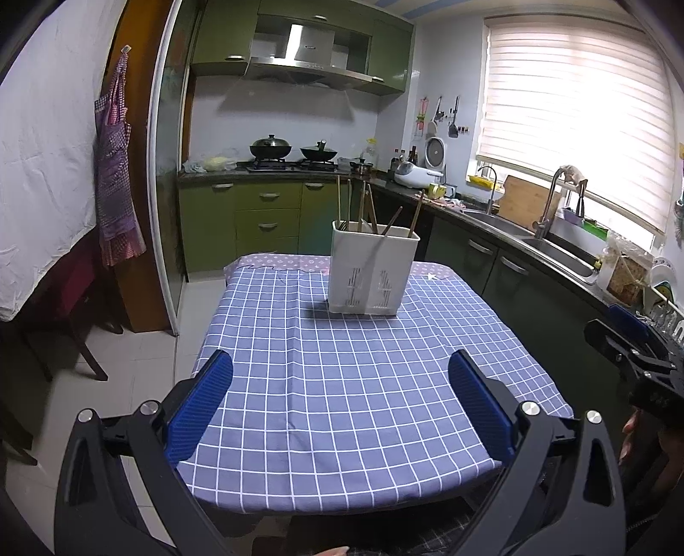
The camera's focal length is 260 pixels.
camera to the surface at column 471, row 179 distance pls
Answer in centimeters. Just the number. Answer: 154.9
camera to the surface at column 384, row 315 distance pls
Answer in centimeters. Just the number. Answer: 49.6
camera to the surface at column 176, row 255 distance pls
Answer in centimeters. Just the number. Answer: 150.8
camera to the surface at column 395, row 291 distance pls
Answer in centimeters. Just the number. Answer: 47.1
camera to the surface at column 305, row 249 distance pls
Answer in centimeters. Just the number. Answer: 207.3
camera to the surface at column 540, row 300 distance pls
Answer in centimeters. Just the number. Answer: 74.7
